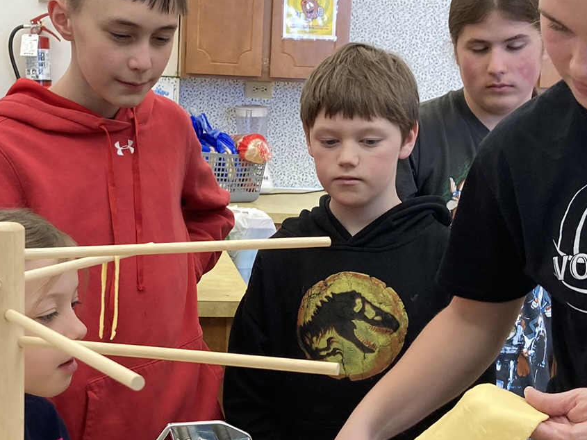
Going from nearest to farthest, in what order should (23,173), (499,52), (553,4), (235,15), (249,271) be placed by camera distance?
(553,4)
(23,173)
(499,52)
(249,271)
(235,15)

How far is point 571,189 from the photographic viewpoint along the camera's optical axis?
4.02 feet

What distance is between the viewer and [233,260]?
106 inches

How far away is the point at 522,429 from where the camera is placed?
102 cm

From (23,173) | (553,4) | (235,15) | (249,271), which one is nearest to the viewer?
(553,4)

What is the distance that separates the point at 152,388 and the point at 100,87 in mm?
530

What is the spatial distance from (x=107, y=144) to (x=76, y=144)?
0.19 feet

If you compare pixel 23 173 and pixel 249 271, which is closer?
pixel 23 173

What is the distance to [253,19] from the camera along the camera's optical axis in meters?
4.11

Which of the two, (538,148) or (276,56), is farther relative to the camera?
(276,56)

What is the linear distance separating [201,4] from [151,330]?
2.59 meters

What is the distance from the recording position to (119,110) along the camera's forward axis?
5.75ft

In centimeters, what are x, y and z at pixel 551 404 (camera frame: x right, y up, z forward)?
(27, -20, 106)

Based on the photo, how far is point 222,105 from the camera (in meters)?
4.46

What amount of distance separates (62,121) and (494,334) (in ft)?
2.65

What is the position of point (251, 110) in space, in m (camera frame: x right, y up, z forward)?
(-0.19, 0.48, 4.39)

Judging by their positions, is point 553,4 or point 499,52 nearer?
point 553,4

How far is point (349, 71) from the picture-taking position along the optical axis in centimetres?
184

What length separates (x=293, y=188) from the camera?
4571 mm

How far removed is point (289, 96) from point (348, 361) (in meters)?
2.94

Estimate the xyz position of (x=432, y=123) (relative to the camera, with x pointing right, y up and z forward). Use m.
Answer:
(0.33, 0.23, 2.40)

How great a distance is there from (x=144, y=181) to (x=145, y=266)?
155 mm

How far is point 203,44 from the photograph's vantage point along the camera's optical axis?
162 inches
